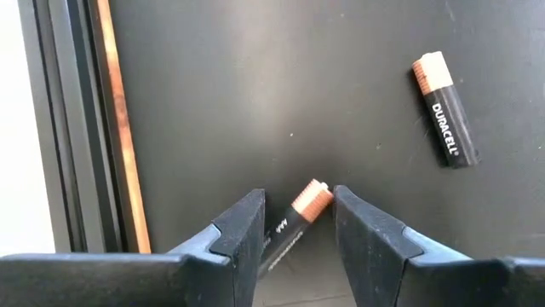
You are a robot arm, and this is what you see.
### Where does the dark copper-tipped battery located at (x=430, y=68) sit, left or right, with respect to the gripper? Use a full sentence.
With the gripper as reference, the dark copper-tipped battery located at (x=430, y=68) sits to the right.

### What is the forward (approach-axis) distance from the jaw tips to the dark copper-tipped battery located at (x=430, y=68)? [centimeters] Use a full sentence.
The along-axis distance from the fingertips to the dark copper-tipped battery located at (x=430, y=68) works out to 0.8 centimeters.

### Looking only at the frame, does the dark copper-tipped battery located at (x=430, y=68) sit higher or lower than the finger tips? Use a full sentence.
In the frame, the dark copper-tipped battery located at (x=430, y=68) appears higher than the finger tips.

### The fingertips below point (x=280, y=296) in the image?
No.

